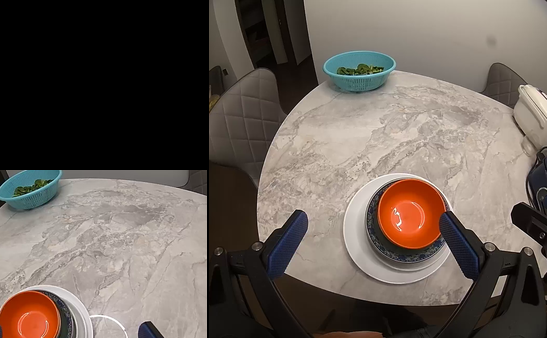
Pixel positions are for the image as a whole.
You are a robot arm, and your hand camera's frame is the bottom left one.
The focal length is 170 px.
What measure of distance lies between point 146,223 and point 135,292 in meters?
0.223

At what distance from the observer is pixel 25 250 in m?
0.426

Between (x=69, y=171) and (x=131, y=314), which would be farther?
(x=69, y=171)

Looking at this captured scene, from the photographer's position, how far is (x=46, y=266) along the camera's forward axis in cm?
39.0

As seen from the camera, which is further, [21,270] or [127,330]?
[21,270]

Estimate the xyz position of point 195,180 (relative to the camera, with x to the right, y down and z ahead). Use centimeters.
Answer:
(60.2, -47.2, 85.9)

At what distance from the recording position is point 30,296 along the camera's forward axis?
0.257 m

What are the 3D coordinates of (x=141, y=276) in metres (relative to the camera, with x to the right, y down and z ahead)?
(0.089, 0.048, 0.369)

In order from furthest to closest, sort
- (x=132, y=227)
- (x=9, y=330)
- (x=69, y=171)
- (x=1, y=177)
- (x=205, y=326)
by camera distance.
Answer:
(x=1, y=177)
(x=69, y=171)
(x=132, y=227)
(x=205, y=326)
(x=9, y=330)

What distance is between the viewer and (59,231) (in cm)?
46.3

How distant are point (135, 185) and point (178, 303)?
47.4 cm

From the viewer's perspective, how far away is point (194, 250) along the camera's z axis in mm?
413

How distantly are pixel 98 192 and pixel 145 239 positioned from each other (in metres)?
0.265

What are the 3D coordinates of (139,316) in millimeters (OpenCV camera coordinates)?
(77, 123, 313)

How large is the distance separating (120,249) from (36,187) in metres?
0.433

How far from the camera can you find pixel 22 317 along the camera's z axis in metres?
0.257

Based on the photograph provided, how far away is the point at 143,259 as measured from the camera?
0.397m

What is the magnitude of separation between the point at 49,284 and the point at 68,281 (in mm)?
46

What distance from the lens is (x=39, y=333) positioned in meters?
0.243

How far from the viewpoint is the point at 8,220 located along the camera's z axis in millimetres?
519

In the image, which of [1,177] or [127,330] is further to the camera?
[1,177]

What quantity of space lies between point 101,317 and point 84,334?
0.057m

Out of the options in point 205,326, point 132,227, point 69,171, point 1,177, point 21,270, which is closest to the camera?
point 205,326
